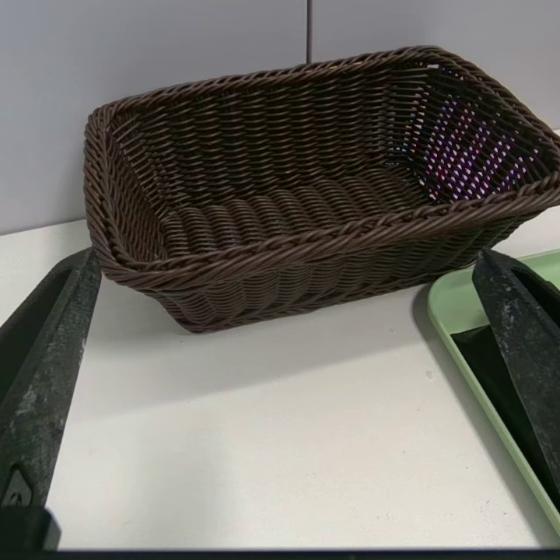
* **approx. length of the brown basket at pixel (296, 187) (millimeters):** 294
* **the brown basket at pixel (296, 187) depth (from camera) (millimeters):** 445
